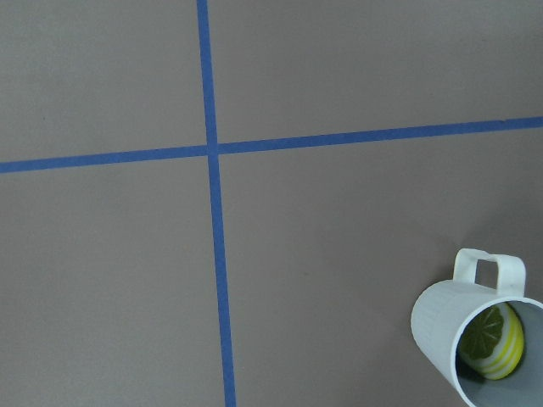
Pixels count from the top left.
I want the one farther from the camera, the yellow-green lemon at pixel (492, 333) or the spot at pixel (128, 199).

The spot at pixel (128, 199).

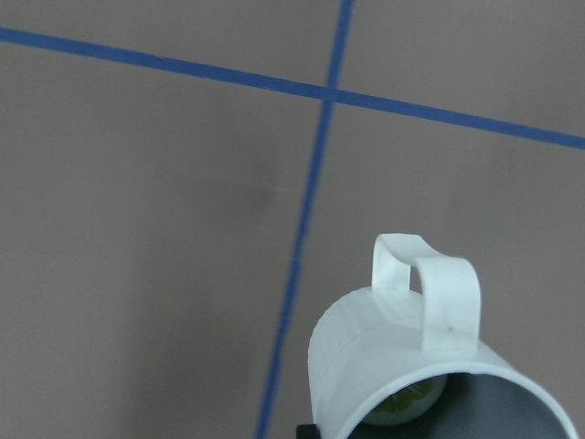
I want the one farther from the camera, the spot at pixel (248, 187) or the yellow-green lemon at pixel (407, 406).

The spot at pixel (248, 187).

